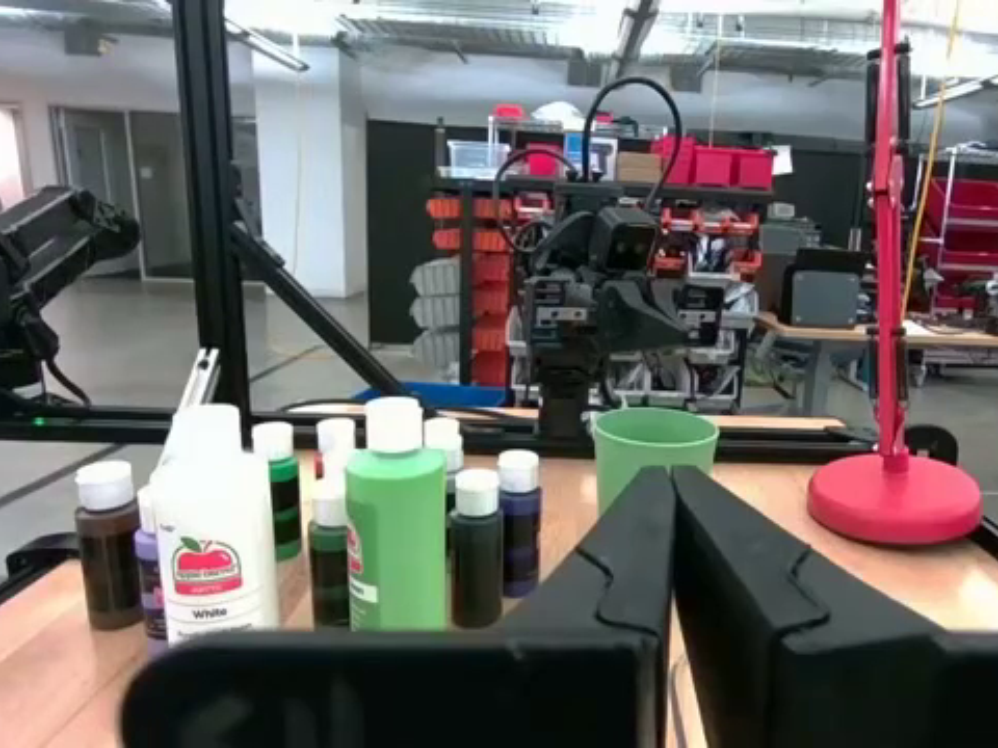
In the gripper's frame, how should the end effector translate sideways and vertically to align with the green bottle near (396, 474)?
Left by 10.8 cm, down by 10.1 cm
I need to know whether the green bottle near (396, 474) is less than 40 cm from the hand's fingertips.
Yep
